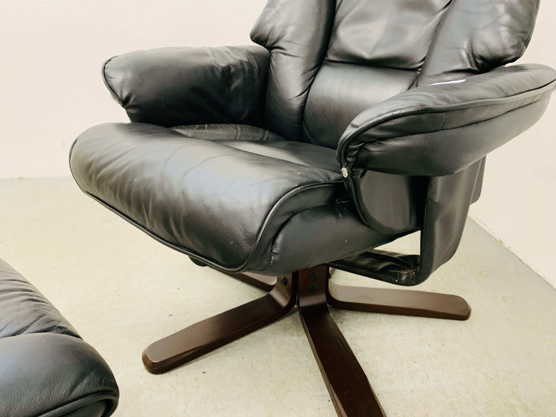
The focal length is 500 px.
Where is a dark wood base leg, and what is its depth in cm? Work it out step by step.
Pixel: (220, 328)
Opposite edges: (145, 365), (296, 292)
Size in pixels = sqrt((296 - 145)^2 + (365 - 292)^2) = 168 px
Real size ≈ 34.8 cm
Depth = focal length * real size / size in pixels = 500 * 34.8 / 168 = 103.6 cm
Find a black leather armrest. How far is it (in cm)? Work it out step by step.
Pixel: (190, 84)
Opposite edges: (105, 83), (266, 84)
Size in pixels = sqrt((266 - 105)^2 + (84 - 83)^2) = 161 px
Real size ≈ 36.2 cm
Depth = focal length * real size / size in pixels = 500 * 36.2 / 161 = 112.4 cm
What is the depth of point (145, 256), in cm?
138.3
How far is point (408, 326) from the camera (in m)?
1.109
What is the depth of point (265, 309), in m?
1.092
